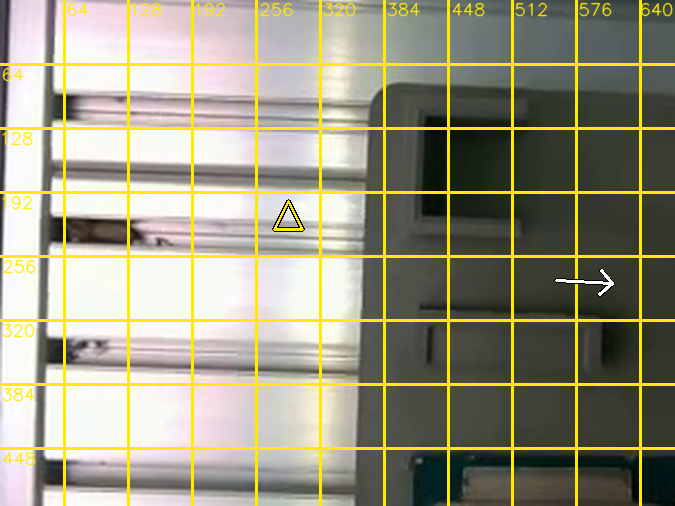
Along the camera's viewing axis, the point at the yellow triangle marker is 0.299 m out.
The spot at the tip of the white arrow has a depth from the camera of 0.279 m.
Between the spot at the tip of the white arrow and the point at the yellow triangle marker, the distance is 0.107 m.
